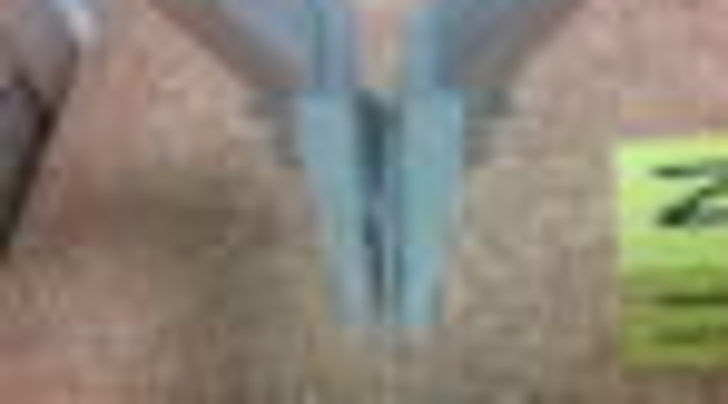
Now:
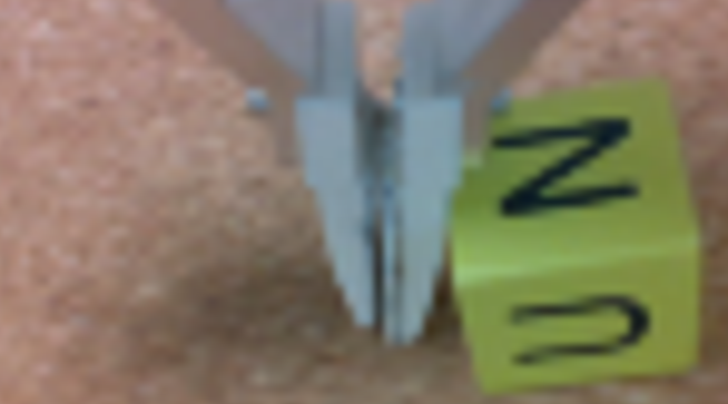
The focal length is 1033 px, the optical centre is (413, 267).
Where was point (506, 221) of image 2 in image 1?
moved
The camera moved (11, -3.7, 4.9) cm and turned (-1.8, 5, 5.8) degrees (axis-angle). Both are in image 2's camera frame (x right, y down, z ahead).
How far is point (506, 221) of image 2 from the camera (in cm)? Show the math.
In image 1: it moved, so can't triangulate
Depth: about 15.0 cm
